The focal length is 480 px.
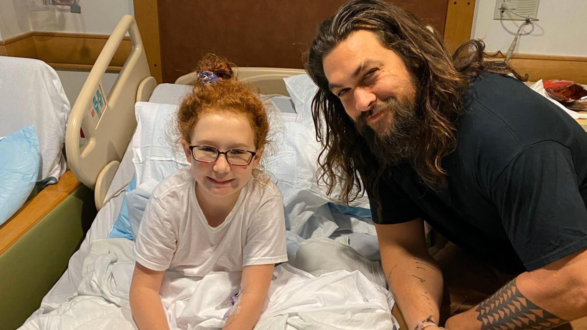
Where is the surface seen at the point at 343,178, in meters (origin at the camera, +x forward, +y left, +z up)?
(1.46, -0.15, -0.04)

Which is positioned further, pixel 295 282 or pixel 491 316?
pixel 295 282

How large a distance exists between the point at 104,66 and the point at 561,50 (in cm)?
214

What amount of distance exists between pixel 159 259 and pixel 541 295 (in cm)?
91

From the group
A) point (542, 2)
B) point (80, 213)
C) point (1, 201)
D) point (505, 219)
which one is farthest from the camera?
point (542, 2)

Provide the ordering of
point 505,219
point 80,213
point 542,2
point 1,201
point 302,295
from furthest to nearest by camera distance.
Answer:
point 542,2
point 80,213
point 1,201
point 302,295
point 505,219

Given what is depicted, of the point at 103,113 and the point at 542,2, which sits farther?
the point at 542,2

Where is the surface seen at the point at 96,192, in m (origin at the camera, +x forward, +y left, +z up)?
(1.82, 0.75, -0.10)

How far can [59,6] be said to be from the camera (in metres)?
2.52

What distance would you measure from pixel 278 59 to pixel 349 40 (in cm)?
141

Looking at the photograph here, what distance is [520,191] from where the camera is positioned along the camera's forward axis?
99cm

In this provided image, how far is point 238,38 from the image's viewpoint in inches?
96.6

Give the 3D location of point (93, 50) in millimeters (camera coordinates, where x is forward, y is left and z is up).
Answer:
(2582, 1078, 615)

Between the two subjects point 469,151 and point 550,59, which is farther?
point 550,59

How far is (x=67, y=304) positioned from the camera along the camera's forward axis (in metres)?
1.32

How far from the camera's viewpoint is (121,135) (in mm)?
2088

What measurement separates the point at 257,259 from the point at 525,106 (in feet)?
2.46

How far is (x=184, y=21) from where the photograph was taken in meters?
2.43

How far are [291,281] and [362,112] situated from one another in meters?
0.54

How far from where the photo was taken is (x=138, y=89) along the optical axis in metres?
2.24

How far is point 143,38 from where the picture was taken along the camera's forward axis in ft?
8.11

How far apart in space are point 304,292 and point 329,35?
0.67m

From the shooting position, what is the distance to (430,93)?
44.1 inches
